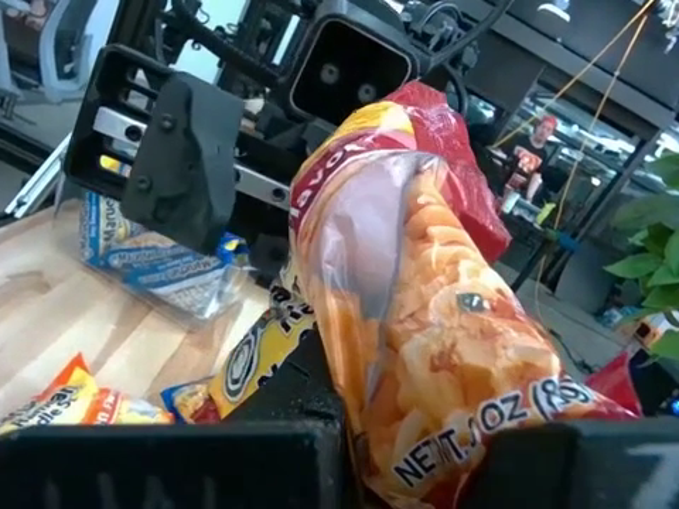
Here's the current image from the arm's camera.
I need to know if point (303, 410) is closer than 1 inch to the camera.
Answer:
No.
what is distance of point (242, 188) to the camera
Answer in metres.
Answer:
0.19
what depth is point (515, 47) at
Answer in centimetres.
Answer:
374
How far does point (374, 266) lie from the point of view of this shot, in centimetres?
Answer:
8
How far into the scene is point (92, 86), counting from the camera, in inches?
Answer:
7
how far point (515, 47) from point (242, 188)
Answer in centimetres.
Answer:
418
